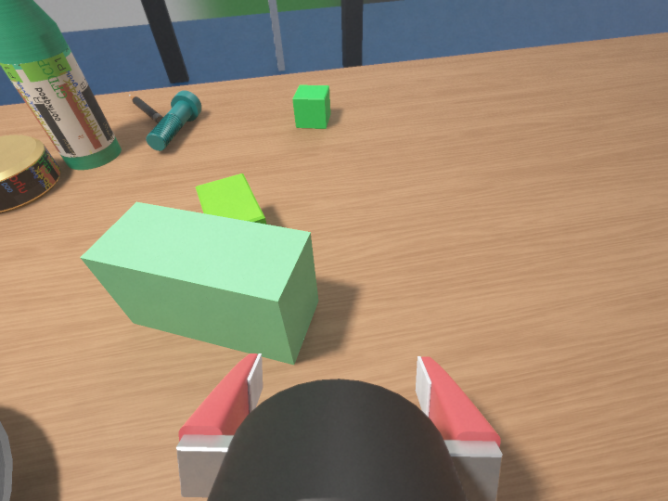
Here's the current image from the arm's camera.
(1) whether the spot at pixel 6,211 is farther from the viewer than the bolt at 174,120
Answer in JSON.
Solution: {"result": false}
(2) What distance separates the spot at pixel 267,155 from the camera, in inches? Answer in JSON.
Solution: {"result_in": 14.7}
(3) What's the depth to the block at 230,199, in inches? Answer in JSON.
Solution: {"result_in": 10.2}
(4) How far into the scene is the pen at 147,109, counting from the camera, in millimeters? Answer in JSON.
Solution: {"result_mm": 437}
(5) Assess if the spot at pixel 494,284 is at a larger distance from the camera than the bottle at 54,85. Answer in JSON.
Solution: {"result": false}
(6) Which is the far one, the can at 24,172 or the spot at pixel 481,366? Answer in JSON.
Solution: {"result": "can at 24,172"}
